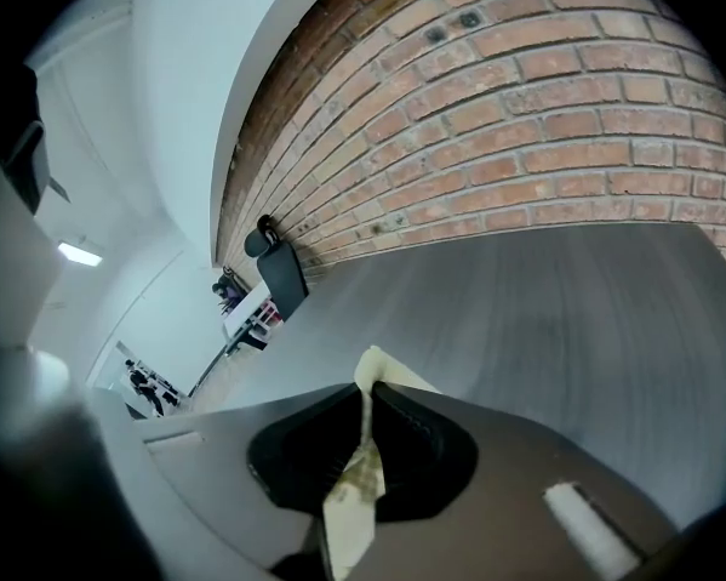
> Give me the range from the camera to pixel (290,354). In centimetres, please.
Approx. 49.1 cm
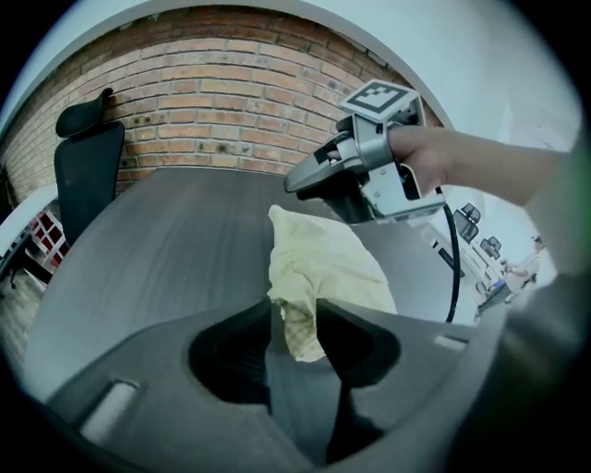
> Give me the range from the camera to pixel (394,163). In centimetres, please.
Approx. 10.6 cm
